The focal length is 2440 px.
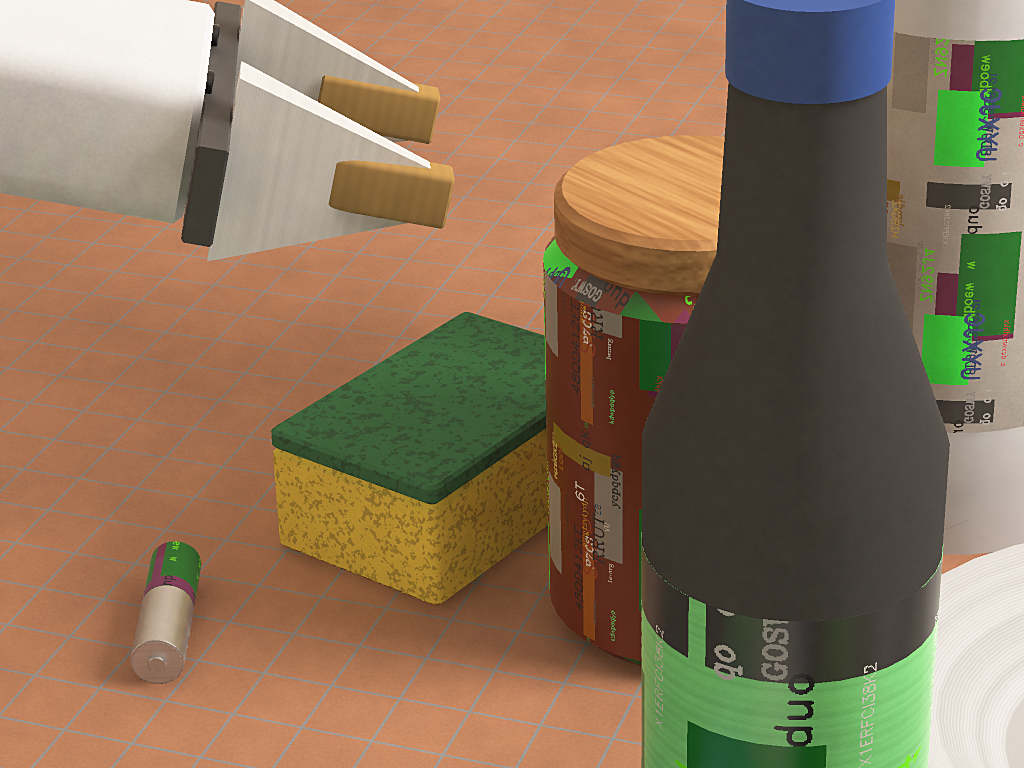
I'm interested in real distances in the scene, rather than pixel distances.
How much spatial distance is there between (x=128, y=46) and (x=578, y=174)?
173 millimetres

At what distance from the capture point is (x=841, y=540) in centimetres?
45.5

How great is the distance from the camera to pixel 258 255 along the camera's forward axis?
88.9 centimetres

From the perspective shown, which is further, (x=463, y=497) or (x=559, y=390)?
(x=463, y=497)

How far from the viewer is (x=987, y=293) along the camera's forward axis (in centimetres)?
65.9

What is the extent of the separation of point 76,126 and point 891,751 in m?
0.202

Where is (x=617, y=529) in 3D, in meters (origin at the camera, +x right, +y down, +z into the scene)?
(0.027, 0.037, 0.629)

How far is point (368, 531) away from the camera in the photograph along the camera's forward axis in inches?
26.87

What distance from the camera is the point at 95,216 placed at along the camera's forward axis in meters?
0.923

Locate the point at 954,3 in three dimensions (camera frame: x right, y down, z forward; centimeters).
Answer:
(11.3, -9.7, 62.2)

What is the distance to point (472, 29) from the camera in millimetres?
1096

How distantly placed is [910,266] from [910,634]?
0.203 metres

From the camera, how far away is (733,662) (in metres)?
0.471

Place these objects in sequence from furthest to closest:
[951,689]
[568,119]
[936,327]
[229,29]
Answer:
[568,119], [936,327], [951,689], [229,29]

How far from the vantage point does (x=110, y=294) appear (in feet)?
2.831

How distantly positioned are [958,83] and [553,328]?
0.123m
